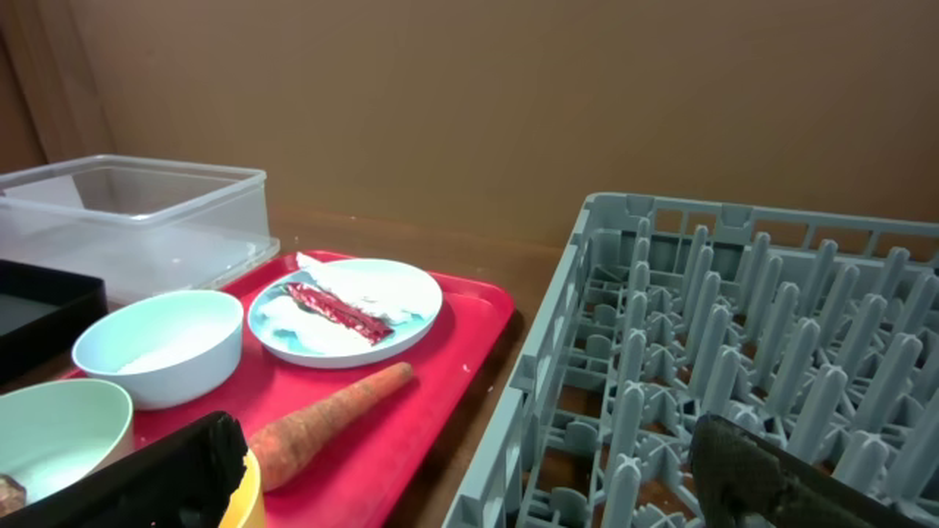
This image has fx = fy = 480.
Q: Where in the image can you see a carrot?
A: (330, 418)
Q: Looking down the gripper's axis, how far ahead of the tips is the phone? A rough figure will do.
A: The camera can't see the phone from here.
